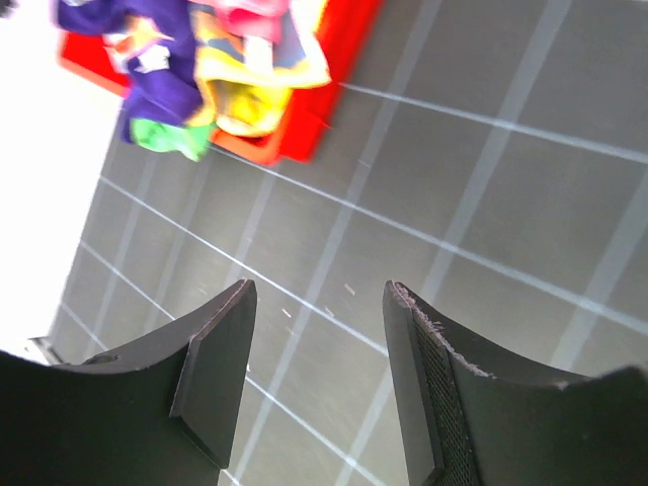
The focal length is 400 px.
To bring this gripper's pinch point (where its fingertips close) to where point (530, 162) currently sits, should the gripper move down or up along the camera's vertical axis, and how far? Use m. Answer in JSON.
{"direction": "up", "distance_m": 0.080}

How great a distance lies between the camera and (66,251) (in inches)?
25.26

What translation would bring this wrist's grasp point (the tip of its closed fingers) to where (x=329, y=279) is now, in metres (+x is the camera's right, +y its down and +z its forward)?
(0.007, 0.019, 0.239)

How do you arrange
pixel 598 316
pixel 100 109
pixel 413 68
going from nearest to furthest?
1. pixel 598 316
2. pixel 413 68
3. pixel 100 109

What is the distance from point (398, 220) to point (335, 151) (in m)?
0.098

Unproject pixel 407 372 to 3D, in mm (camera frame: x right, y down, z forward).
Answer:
(23, 37, 113)

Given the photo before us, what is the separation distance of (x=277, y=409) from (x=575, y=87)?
39.0cm

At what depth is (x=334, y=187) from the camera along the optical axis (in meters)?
0.393

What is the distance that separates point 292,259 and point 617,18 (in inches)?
13.01

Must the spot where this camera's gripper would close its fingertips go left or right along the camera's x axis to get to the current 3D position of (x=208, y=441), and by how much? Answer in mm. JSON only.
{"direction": "left", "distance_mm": 25}

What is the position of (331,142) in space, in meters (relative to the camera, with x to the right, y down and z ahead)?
(0.006, -0.101, 0.399)

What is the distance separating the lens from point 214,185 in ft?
1.571

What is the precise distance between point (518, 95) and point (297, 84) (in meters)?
0.177

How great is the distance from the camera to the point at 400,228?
1.168 feet

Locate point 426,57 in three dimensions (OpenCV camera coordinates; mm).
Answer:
(91, -167, 355)

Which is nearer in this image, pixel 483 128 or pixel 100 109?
pixel 483 128

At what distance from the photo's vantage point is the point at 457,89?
1.114ft

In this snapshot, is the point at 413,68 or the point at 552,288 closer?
the point at 552,288

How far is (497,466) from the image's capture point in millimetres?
61

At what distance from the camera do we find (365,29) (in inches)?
14.93

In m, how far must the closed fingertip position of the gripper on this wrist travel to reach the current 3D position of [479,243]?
0.215

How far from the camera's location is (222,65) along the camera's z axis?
30.1 cm

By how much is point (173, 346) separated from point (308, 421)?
34.5 centimetres

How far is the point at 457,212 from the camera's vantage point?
0.332m

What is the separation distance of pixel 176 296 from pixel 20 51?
385mm

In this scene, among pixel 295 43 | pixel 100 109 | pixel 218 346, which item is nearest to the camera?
pixel 218 346

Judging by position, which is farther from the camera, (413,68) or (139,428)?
(413,68)
